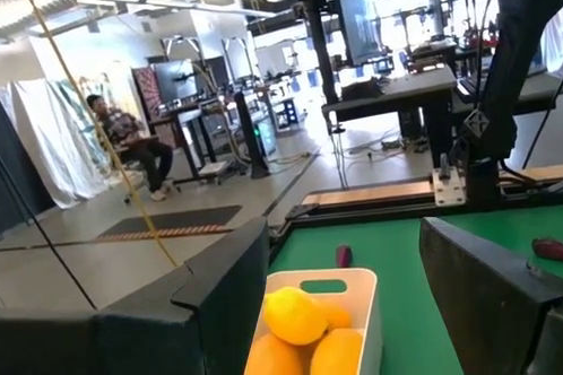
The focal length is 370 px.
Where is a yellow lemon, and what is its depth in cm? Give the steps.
Position in the image: (293, 313)
Edges: (279, 336), (307, 294)
Apparent size = sqrt((307 - 279)^2 + (336 - 294)^2) = 50 px
Actual size: about 4.7 cm
Distance = focal length * actual size / apparent size = 370 * 4.7 / 50 = 34.8 cm
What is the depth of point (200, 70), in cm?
385.7
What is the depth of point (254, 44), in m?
4.79
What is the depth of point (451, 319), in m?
0.09
